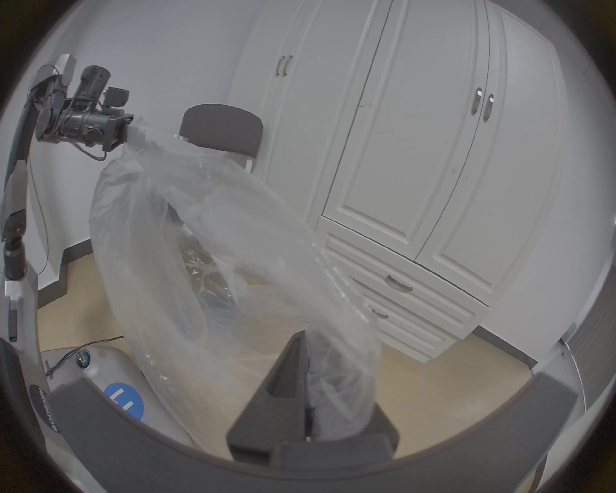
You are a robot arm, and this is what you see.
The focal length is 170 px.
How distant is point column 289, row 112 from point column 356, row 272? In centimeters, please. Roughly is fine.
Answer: ~74 centimeters
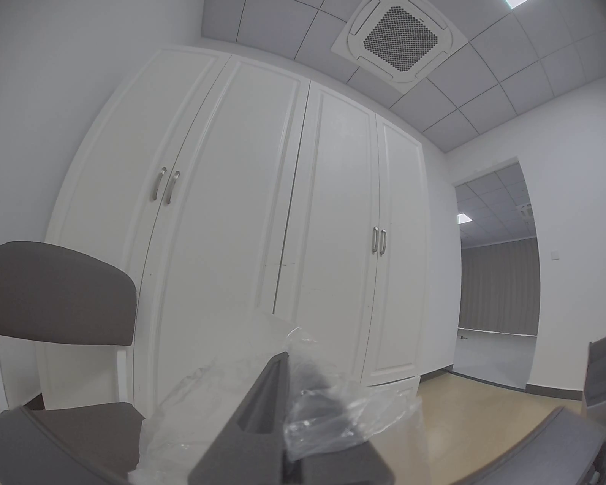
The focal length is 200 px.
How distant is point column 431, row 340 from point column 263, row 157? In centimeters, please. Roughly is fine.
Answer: ~219 centimeters
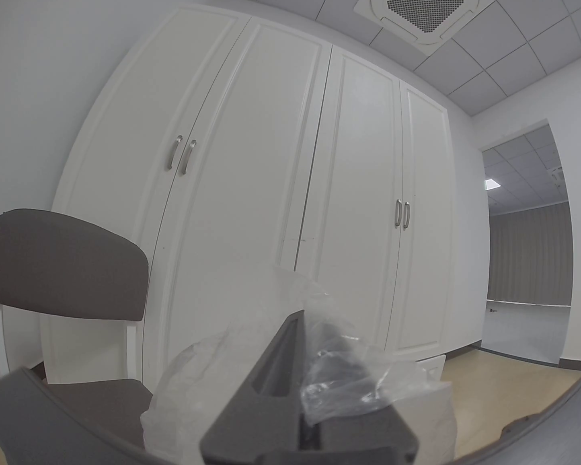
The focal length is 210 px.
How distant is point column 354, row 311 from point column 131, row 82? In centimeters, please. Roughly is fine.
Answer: ~109 centimeters
